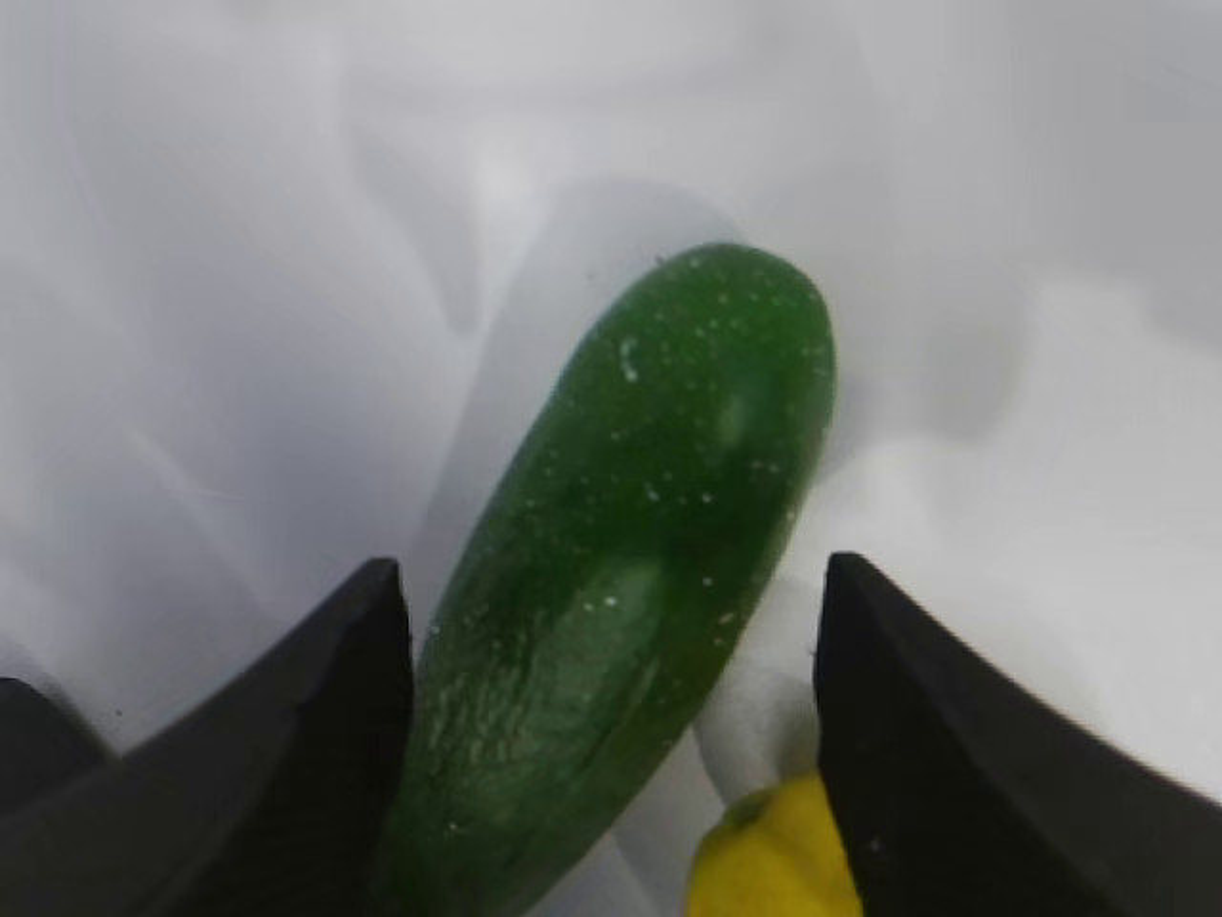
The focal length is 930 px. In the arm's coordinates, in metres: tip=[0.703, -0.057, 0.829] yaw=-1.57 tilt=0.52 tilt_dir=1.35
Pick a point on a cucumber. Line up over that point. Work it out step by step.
Cucumber: pixel (631, 539)
Where the gripper would land: (606, 620)
Gap right in the image ≈ 0.003 m
Gap up in the image ≈ 0.011 m
Image right, in the arm's axes = (cos(yaw), sin(yaw)) = (cos(-1.57), sin(-1.57)) = (0.001, -1.000)
Image up, in the arm's axes = (-sin(yaw), cos(yaw)) = (1.000, 0.001)
Move = gap right × image right + gap up × image up = 0.003 × (0.001, -1.000) + 0.011 × (1.000, 0.001) = (0.011, -0.003) m
New position = tip + move = (0.703, -0.057) + (0.011, -0.003) = (0.714, -0.060) m
Distance to move = √(0.011² + (-0.003)²) = 0.011 m
Lined up before the move (within 0.02 m)? 0.011 < 0.02, so yes
